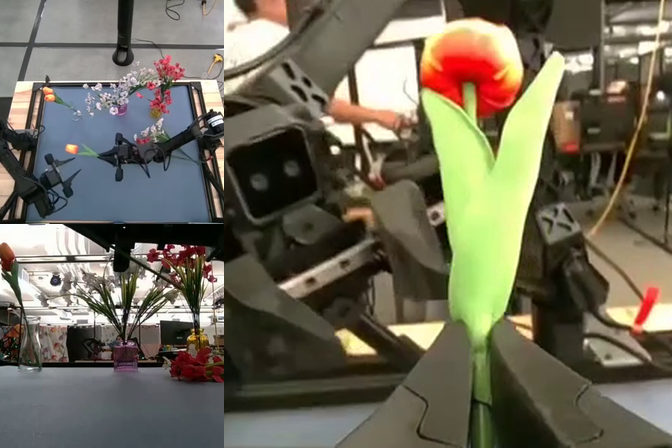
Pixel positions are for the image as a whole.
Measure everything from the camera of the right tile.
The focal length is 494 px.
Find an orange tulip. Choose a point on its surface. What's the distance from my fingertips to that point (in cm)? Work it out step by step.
Where the fingertips would meet: at (488, 348), depth ≈ 10.9 cm
Orange tulip: at (473, 65), depth ≈ 15.7 cm
Forward = object depth - fingertip depth = 15.7 - 10.9 = 4.8 cm
Right of the fingertips ≈ 0.0 cm
Down from the fingertips ≈ -8.2 cm
Total distance = √(forward² + right² + down²) = √(4.8² + 0.0² + (-8.2)²) = 9.5 cm
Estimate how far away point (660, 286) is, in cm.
299.4
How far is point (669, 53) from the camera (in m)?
4.368
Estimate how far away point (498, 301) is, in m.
0.108
